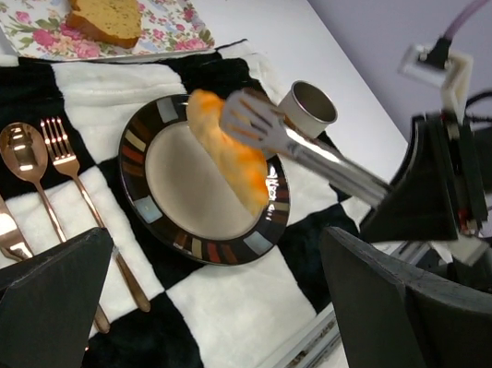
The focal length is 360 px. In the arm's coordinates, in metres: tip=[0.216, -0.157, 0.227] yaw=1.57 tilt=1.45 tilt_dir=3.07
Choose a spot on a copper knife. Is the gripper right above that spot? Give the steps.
Copper knife: at (13, 244)
Going straight down, the gripper lands at: (103, 324)
Error right in the image ≈ -0.084 m
Error up in the image ≈ 0.054 m
Image right, in the arm's axes = (cos(yaw), sin(yaw)) = (cos(1.57), sin(1.57)) = (0.001, 1.000)
Image up, in the arm's axes = (-sin(yaw), cos(yaw)) = (-1.000, 0.001)
Move = error right * image right + error up * image up = -0.084 * (0.001, 1.000) + 0.054 * (-1.000, 0.001) = (-0.054, -0.084) m
New position = tip + move = (0.216, -0.157) + (-0.054, -0.084) = (0.162, -0.241) m
Distance to move = sqrt((-0.054)^2 + (-0.084)^2) = 0.100 m
Lined up (within 0.02 m)? 0.100 >= 0.02, so no
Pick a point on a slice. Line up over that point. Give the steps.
Slice: at (105, 14)
Going straight down, the gripper lands at: (103, 324)
Error right in the image ≈ -0.064 m
Error up in the image ≈ 0.368 m
Image right, in the arm's axes = (cos(yaw), sin(yaw)) = (cos(1.57), sin(1.57)) = (0.001, 1.000)
Image up, in the arm's axes = (-sin(yaw), cos(yaw)) = (-1.000, 0.001)
Move = error right * image right + error up * image up = -0.064 * (0.001, 1.000) + 0.368 * (-1.000, 0.001) = (-0.368, -0.064) m
New position = tip + move = (0.216, -0.157) + (-0.368, -0.064) = (-0.152, -0.221) m
Distance to move = sqrt((-0.368)^2 + (-0.064)^2) = 0.374 m
Lined up before the move (within 0.02 m)? 0.374 >= 0.02, so no
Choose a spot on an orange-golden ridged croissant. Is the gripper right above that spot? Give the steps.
Orange-golden ridged croissant: at (240, 162)
Going straight down, the gripper lands at: (103, 324)
Error right in the image ≈ 0.089 m
Error up in the image ≈ 0.146 m
Image right, in the arm's axes = (cos(yaw), sin(yaw)) = (cos(1.57), sin(1.57)) = (0.001, 1.000)
Image up, in the arm's axes = (-sin(yaw), cos(yaw)) = (-1.000, 0.001)
Move = error right * image right + error up * image up = 0.089 * (0.001, 1.000) + 0.146 * (-1.000, 0.001) = (-0.146, 0.089) m
New position = tip + move = (0.216, -0.157) + (-0.146, 0.089) = (0.070, -0.068) m
Distance to move = sqrt((-0.146)^2 + 0.089^2) = 0.171 m
Lined up (within 0.02 m)? 0.171 >= 0.02, so no
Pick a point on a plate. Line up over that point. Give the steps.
Plate: at (179, 194)
Going straight down, the gripper lands at: (103, 324)
Error right in the image ≈ 0.058 m
Error up in the image ≈ 0.145 m
Image right, in the arm's axes = (cos(yaw), sin(yaw)) = (cos(1.57), sin(1.57)) = (0.001, 1.000)
Image up, in the arm's axes = (-sin(yaw), cos(yaw)) = (-1.000, 0.001)
Move = error right * image right + error up * image up = 0.058 * (0.001, 1.000) + 0.145 * (-1.000, 0.001) = (-0.145, 0.058) m
New position = tip + move = (0.216, -0.157) + (-0.145, 0.058) = (0.071, -0.099) m
Distance to move = sqrt((-0.145)^2 + 0.058^2) = 0.156 m
Lined up before the move (within 0.02 m)? 0.156 >= 0.02, so no
